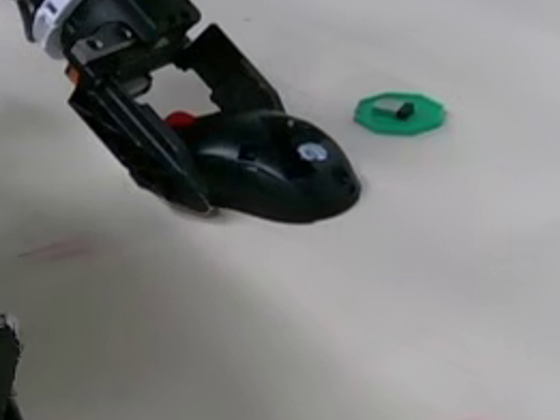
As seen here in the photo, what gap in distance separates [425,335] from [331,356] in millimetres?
35

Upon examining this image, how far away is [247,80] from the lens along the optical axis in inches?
17.23

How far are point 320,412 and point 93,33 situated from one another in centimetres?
20.6

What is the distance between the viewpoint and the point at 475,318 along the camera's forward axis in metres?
0.307

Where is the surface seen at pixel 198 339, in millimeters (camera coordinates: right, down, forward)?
(-30, 47, 303)

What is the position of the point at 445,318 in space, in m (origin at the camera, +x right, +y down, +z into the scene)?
(0.059, 0.040, 0.307)

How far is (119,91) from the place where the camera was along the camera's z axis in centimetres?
38.7

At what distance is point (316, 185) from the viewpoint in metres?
0.373

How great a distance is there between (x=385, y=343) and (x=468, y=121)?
0.196 m

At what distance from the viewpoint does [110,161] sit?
1.416ft

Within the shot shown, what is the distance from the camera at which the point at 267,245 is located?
35.7 cm

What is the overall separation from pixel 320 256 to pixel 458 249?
0.056 m

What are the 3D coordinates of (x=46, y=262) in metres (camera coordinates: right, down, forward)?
(-0.099, 0.022, 0.352)

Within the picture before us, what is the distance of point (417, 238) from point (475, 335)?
69 mm

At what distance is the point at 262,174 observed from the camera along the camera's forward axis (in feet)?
1.222

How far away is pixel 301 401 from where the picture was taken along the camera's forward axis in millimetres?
271

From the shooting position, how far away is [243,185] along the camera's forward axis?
0.375 meters

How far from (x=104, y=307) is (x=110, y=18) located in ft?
0.439
